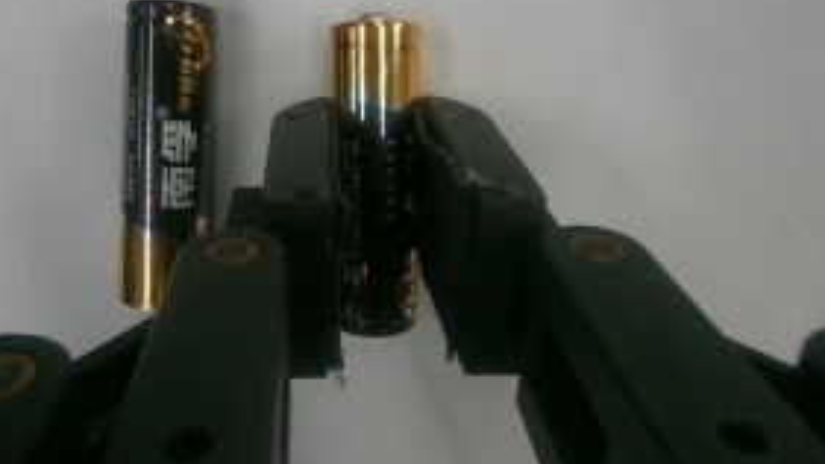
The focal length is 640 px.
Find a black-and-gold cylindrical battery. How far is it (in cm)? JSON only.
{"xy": [171, 27], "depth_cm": 9.7}
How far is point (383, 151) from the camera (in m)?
0.094
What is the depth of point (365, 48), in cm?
9.2
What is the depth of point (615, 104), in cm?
10.7
